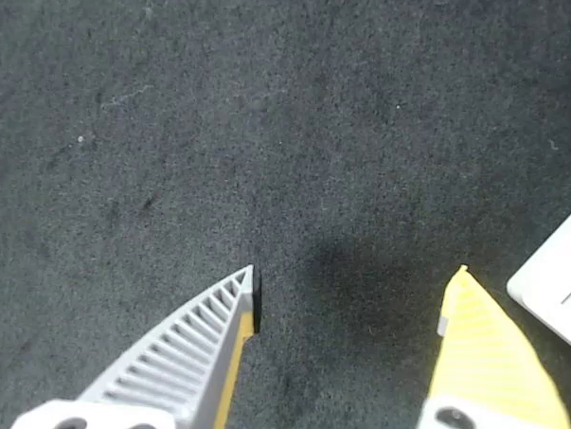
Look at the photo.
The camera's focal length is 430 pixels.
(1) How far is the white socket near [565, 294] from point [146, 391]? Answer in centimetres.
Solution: 10.6 cm.
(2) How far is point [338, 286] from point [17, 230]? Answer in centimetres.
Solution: 12.2 cm.
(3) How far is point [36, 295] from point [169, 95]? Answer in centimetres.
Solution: 9.0 cm.
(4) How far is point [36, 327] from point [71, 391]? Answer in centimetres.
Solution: 2.7 cm.
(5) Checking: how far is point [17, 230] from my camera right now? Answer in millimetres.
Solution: 162 mm.
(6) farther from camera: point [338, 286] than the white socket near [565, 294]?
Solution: Yes.
